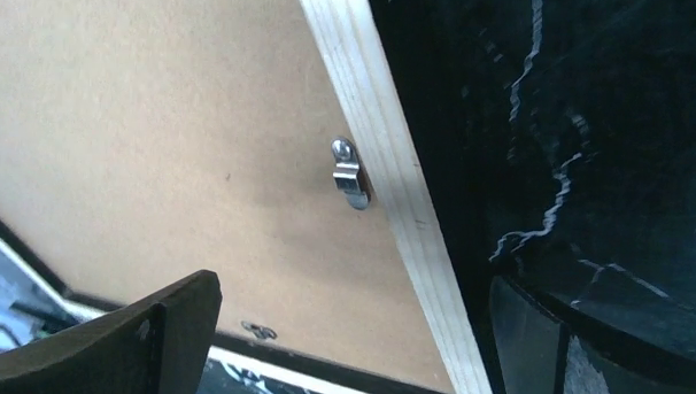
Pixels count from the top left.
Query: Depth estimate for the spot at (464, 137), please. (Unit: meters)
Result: The depth is 0.123 m.
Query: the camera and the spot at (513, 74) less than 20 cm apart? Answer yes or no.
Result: yes
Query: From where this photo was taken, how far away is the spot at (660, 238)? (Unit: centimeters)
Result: 11.3 cm, roughly.
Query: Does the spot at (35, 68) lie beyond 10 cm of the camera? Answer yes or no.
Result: yes
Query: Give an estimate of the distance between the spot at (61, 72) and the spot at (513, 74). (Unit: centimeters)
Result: They're about 16.2 cm apart.
